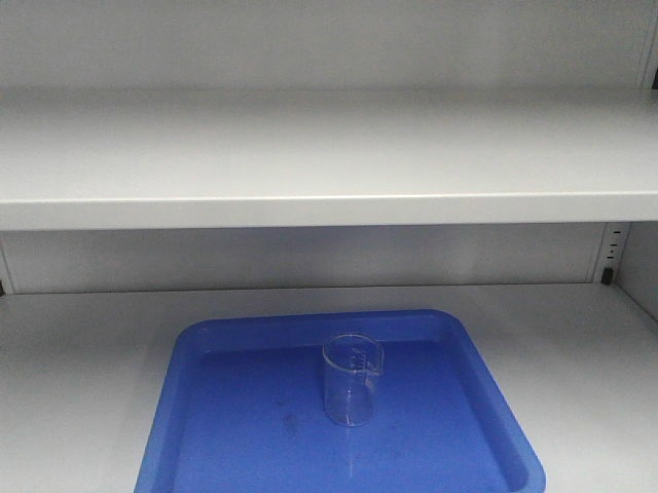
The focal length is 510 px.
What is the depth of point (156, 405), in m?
0.526
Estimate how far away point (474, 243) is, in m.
0.723
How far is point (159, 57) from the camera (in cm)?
60.3
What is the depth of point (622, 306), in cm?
68.7
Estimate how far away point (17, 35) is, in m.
0.576
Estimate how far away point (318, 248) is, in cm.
72.0
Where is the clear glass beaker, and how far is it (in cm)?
(350, 391), 52.6 cm
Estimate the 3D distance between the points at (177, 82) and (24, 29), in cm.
17.3
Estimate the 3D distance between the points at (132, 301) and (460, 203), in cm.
54.3
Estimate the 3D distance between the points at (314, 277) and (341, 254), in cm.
5.6
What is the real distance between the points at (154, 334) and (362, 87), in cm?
40.1
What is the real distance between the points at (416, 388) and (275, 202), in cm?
33.1
